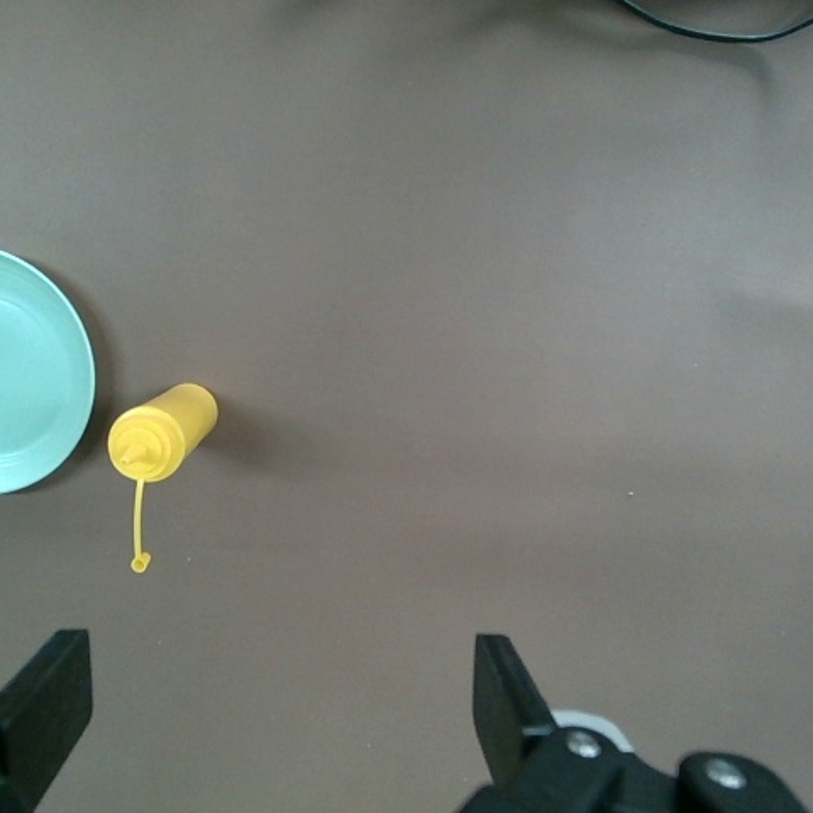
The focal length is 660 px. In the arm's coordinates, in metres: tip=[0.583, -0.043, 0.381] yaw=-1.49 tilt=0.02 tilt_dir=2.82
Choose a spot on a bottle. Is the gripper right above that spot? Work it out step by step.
Bottle: pixel (161, 434)
Going straight down, the gripper lands at: (317, 418)
Gap right in the picture: about -0.090 m
Gap up in the picture: about 0.014 m (measured in the arm's xy plane; from this camera angle, the point appears below the landing spot)
Picture right, in the arm's axes = (cos(yaw), sin(yaw)) = (cos(-1.49), sin(-1.49)) = (0.081, -0.997)
Picture up, in the arm's axes = (-sin(yaw), cos(yaw)) = (0.997, 0.081)
Move = gap right * picture right + gap up * picture up = -0.090 * (0.081, -0.997) + 0.014 * (0.997, 0.081) = (0.007, 0.091) m
Target = tip + move = (0.583, -0.043) + (0.007, 0.091) = (0.590, 0.048) m
Distance to move = sqrt(0.007^2 + 0.091^2) = 0.091 m
Lined up (within 0.02 m)? 0.091 >= 0.02, so no
